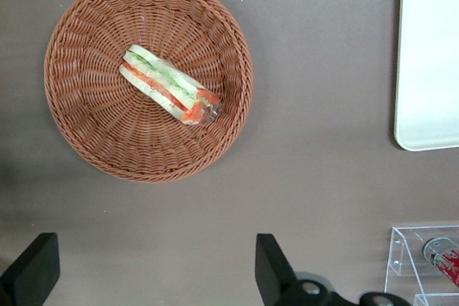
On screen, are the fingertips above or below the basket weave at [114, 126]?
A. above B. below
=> B.
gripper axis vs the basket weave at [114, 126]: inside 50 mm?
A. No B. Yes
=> A.
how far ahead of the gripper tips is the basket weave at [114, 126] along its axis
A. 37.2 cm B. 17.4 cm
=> A.
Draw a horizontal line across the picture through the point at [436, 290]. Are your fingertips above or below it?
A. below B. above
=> B.
